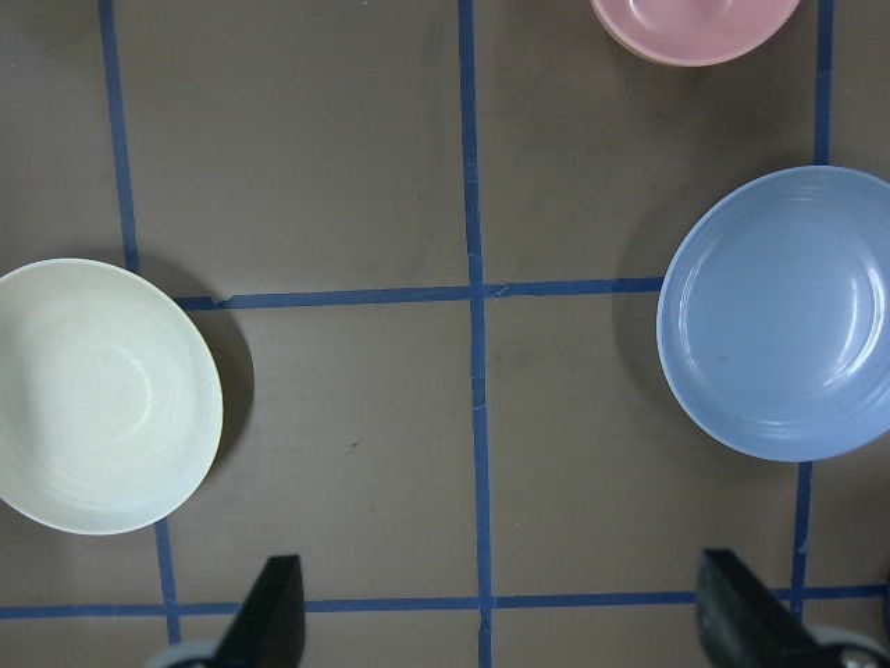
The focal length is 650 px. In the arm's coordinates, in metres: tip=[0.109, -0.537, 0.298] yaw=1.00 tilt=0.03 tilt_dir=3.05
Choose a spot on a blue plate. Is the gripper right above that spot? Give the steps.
Blue plate: at (773, 337)
Where the gripper would land: (472, 378)
Gap right in the image ≈ 0.213 m
Gap up in the image ≈ 0.027 m
Image right, in the arm's axes = (cos(yaw), sin(yaw)) = (cos(1.00), sin(1.00)) = (0.540, 0.841)
Image up, in the arm's axes = (-sin(yaw), cos(yaw)) = (-0.841, 0.540)
Move = gap right · image right + gap up · image up = 0.213 · (0.540, 0.841) + 0.027 · (-0.841, 0.540) = (0.092, 0.194) m
Target = tip + move = (0.109, -0.537) + (0.092, 0.194) = (0.201, -0.343) m
Length of the move = √(0.092² + 0.194²) = 0.215 m
Lined up (within 0.02 m)? 0.215 ≥ 0.02, so no
